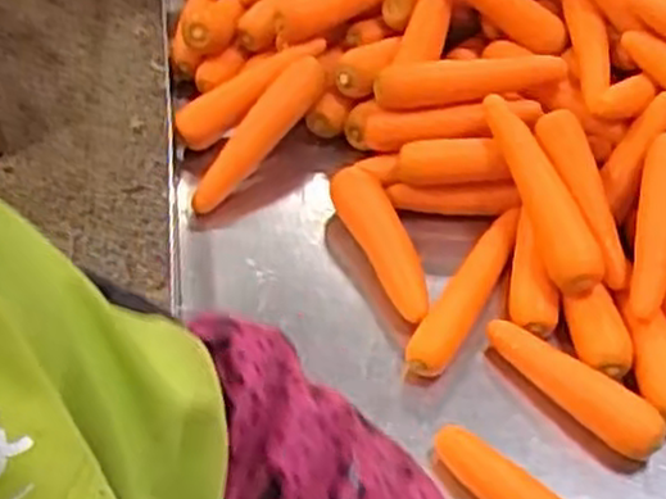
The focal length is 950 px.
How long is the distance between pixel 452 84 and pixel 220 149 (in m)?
0.230

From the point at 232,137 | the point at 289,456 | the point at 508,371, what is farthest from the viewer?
the point at 232,137

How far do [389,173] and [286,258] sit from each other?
12.0cm

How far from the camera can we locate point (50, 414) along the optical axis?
248mm

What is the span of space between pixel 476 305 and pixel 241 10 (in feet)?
1.354

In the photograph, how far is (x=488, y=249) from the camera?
0.803 m

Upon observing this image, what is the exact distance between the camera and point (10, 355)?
0.243 meters

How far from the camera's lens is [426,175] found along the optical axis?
836 millimetres

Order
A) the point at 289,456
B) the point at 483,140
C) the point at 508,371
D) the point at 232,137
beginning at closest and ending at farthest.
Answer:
1. the point at 289,456
2. the point at 508,371
3. the point at 483,140
4. the point at 232,137

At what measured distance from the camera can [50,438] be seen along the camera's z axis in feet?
0.809

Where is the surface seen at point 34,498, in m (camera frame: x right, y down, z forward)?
(-0.075, 0.062, 0.242)

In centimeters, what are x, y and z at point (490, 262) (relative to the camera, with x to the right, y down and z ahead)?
(13.4, 1.1, 79.9)

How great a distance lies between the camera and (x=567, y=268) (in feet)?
2.436

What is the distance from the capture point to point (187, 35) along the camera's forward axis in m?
0.929

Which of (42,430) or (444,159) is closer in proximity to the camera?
(42,430)

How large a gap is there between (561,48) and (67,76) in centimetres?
162.8

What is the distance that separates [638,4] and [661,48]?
0.047 m

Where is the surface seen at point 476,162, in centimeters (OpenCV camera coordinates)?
(12.6, -7.7, 82.3)

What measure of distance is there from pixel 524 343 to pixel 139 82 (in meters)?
1.625

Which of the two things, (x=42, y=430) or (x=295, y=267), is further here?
(x=295, y=267)

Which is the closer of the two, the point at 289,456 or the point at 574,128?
the point at 289,456

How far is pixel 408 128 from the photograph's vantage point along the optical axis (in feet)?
2.806

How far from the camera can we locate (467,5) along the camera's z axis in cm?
96.2
